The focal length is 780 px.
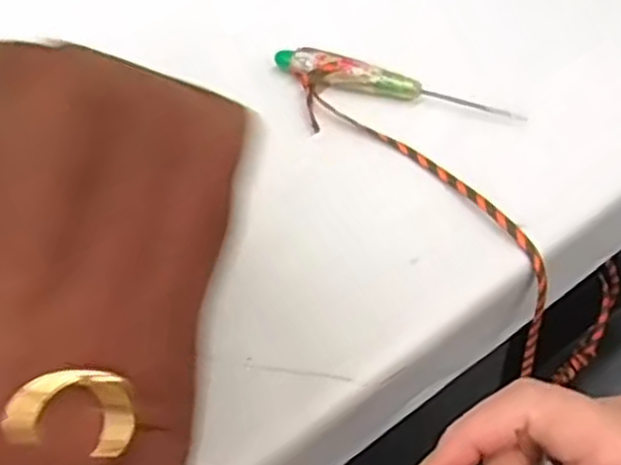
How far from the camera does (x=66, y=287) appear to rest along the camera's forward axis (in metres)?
0.18

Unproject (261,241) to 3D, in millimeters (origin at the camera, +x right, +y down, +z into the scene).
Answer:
(-20, 3, 337)

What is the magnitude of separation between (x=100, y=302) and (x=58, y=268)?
0.45 inches

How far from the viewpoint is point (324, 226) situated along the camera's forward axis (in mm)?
335

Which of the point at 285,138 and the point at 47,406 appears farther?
the point at 285,138

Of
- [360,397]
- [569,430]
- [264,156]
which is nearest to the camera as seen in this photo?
[569,430]

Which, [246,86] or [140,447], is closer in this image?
[140,447]

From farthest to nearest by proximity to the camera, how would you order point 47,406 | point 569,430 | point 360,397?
1. point 360,397
2. point 569,430
3. point 47,406

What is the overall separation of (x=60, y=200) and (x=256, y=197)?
17.2cm

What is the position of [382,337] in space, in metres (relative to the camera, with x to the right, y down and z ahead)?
(0.029, 0.041, 0.310)

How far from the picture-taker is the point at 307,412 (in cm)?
30.6

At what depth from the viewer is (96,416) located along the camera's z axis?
0.589 ft

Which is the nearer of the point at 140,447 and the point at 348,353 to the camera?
the point at 140,447

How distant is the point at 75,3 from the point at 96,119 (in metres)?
0.27

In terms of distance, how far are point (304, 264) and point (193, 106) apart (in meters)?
0.15

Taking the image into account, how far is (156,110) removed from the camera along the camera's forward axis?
0.18m

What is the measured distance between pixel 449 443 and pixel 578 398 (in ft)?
0.14

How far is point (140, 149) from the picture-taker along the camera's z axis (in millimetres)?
183

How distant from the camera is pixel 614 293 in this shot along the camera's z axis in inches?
19.18

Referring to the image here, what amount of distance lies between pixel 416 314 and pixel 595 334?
0.23 meters

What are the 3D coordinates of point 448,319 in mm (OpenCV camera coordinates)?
(56, 35, 314)

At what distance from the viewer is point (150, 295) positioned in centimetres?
18.6

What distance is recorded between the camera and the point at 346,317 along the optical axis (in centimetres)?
31.6
